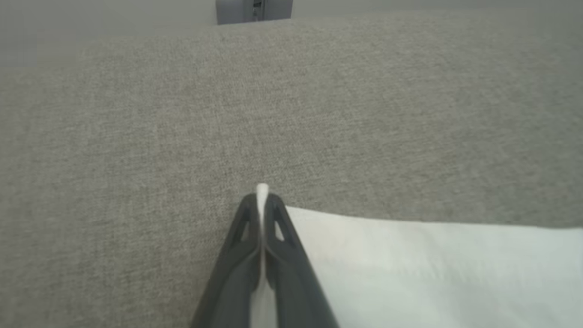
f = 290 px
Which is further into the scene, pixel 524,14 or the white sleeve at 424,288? pixel 524,14
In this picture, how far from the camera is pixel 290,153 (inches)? 5.1in
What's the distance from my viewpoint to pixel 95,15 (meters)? 0.386m
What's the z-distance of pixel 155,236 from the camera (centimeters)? 10.0cm
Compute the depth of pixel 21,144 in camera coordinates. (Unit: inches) 4.5in
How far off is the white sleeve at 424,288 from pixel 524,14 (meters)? 0.277m
